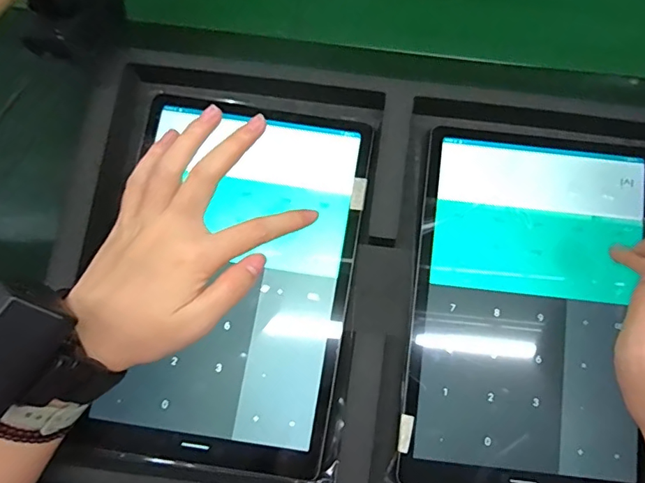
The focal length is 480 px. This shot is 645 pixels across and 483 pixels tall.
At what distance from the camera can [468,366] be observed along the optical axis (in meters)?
0.31

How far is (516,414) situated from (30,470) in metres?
0.30

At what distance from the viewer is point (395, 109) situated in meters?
0.34

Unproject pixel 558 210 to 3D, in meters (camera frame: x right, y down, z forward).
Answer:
(0.169, -0.022, 0.330)

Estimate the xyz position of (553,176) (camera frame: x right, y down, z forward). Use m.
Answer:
(0.168, -0.047, 0.337)

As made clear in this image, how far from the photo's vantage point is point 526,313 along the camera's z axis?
1.037 ft

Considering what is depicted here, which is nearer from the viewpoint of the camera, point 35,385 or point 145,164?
point 35,385

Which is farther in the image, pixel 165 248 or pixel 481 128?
pixel 481 128

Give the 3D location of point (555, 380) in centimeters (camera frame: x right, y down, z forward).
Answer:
(15.8, 9.4, 30.3)

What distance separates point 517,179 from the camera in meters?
0.34

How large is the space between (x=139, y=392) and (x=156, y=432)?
2.9cm

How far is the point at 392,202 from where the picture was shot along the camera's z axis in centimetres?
32.7

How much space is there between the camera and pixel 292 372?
12.79 inches

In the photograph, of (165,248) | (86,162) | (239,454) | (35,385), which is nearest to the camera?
(35,385)

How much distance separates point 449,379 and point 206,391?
0.538ft

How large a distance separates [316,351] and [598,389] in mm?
193

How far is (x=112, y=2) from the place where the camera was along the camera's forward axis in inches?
14.08

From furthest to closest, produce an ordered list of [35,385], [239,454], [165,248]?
1. [239,454]
2. [165,248]
3. [35,385]

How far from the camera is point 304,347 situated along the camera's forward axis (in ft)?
1.08

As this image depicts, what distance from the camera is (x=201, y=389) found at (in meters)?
0.33

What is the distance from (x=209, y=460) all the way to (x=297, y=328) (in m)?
0.10

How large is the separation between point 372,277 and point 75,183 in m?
0.21

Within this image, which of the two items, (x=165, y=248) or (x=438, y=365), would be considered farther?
(x=438, y=365)
